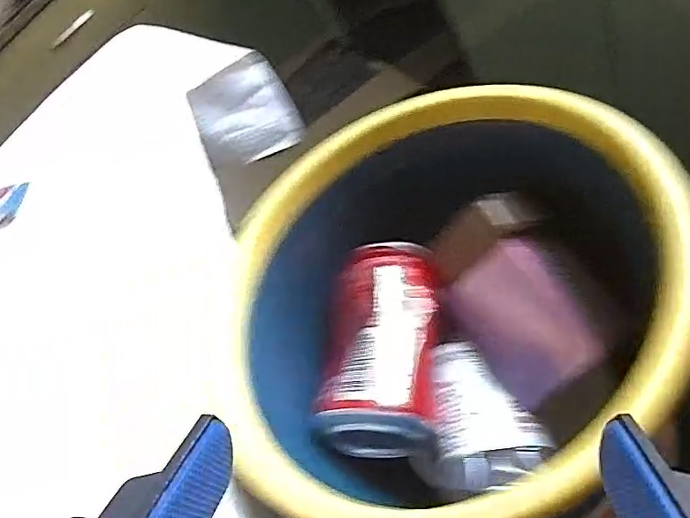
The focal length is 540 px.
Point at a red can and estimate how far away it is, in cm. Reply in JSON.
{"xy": [374, 407], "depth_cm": 25.7}
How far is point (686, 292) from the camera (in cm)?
17.7
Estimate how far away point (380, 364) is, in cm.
26.7
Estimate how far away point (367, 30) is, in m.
1.32
